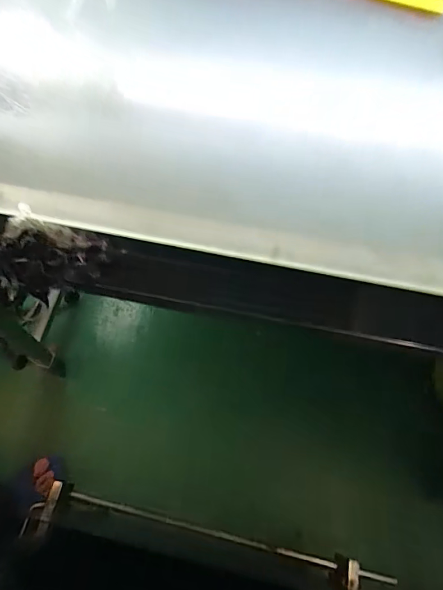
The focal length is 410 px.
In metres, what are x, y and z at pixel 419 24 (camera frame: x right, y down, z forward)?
(0.265, -0.368, 0.540)

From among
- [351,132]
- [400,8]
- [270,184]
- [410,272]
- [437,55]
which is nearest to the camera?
[410,272]

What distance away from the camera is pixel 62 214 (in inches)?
13.71

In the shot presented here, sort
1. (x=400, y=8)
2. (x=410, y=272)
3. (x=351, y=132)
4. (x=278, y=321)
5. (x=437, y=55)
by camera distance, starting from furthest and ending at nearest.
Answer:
(x=351, y=132) > (x=437, y=55) > (x=400, y=8) > (x=278, y=321) > (x=410, y=272)

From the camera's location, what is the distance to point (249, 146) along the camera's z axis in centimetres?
102.0

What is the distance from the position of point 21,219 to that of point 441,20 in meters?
0.575

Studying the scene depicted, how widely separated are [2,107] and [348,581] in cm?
86.3

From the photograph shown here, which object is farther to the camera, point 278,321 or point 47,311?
point 47,311

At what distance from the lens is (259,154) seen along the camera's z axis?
41.47 inches

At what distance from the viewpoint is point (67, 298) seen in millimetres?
1185

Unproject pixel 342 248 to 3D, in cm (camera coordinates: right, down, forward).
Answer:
(9.9, -4.1, 34.1)

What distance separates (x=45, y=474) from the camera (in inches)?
38.47

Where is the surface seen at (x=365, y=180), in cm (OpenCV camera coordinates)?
(34.0, -28.1, 97.9)

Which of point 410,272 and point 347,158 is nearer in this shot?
point 410,272

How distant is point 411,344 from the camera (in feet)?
1.460

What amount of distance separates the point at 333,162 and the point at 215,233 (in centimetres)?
73.3

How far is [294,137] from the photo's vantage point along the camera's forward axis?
0.952m

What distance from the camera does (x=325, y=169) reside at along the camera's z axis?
39.37 inches

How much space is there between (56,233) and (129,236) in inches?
2.65

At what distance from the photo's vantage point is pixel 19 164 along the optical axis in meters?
0.385

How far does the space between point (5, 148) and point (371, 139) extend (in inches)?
29.24

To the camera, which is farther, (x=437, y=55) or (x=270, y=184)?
(x=270, y=184)

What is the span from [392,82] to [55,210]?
635mm
